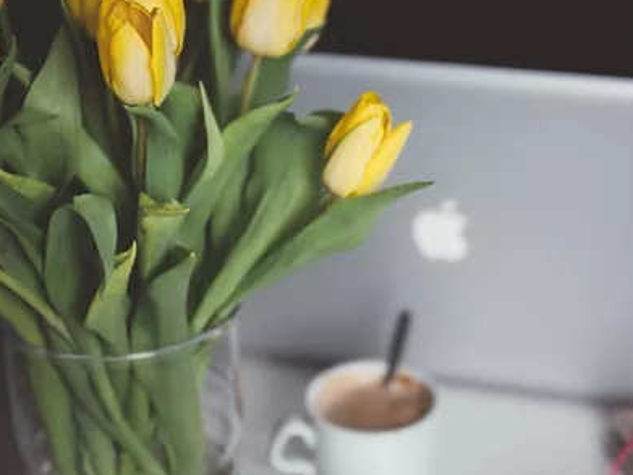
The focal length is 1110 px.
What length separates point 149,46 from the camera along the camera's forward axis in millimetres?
564

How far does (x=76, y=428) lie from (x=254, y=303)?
32 cm

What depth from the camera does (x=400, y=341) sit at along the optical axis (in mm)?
927

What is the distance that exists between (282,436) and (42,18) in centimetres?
52

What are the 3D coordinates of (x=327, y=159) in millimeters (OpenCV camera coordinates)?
(7, -44, 631)

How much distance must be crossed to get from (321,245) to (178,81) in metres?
0.13

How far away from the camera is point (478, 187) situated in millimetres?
885

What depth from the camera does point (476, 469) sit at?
0.92m

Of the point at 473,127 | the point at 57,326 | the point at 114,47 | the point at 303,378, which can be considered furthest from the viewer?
the point at 303,378

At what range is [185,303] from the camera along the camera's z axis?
68 centimetres

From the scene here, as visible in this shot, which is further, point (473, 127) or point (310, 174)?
point (473, 127)

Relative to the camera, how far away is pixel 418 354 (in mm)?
991

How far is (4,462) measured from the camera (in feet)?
3.11

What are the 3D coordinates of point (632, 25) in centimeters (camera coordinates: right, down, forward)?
(37, -25, 128)

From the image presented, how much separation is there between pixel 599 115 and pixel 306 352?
36 cm

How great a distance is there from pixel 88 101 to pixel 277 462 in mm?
340

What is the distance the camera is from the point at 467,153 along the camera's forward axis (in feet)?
2.87

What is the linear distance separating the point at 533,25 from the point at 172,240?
2.81ft

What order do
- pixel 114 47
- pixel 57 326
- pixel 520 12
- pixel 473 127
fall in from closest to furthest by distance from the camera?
1. pixel 114 47
2. pixel 57 326
3. pixel 473 127
4. pixel 520 12

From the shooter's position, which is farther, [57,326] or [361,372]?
[361,372]

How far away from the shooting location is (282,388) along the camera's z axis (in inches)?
40.3

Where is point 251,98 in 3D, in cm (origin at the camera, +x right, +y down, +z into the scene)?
(-4, -9, 70)

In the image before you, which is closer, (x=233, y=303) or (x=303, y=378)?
(x=233, y=303)
